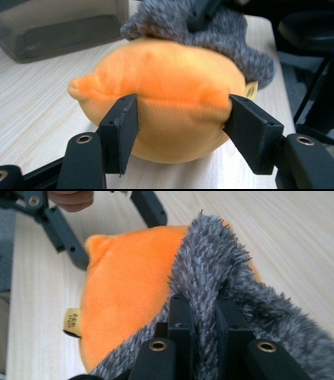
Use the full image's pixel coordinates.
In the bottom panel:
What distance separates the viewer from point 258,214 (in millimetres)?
327

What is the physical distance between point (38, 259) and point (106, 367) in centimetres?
22.9

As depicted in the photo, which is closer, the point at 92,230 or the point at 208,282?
the point at 208,282

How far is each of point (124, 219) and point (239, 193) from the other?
192 mm

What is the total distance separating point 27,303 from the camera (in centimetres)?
22.9

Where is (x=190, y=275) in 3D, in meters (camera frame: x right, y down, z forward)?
(0.010, -0.004, 0.092)

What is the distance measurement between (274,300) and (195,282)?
3.6 cm

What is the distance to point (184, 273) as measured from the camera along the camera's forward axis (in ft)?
0.307

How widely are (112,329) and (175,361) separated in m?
0.056

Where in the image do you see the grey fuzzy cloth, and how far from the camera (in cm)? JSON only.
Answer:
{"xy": [246, 294], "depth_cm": 9.5}

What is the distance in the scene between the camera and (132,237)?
138 millimetres

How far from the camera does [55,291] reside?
23.9cm

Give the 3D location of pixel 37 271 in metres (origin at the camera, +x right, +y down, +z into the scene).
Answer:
(-0.146, -0.016, 0.256)

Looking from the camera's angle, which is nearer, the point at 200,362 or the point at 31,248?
the point at 200,362

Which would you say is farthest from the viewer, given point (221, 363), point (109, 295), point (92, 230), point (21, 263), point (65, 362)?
point (92, 230)

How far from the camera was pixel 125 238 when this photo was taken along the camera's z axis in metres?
0.138

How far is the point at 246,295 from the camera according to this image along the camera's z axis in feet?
0.310

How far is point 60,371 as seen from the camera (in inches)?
7.37
